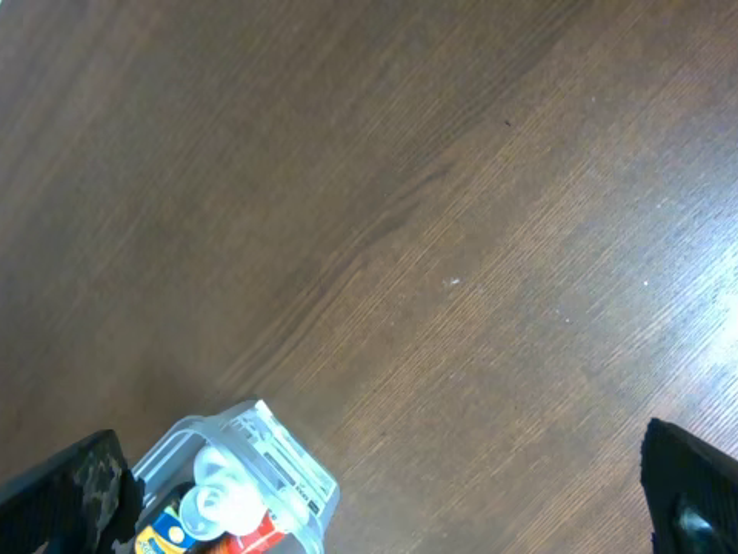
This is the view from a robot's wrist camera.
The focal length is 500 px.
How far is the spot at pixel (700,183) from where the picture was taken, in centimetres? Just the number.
34.7
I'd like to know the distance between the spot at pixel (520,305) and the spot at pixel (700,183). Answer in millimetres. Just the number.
148
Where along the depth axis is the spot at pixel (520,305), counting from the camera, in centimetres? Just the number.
37.3
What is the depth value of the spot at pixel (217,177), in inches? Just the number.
16.5
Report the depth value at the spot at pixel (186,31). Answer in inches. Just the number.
16.6
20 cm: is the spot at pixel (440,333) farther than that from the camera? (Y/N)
Y
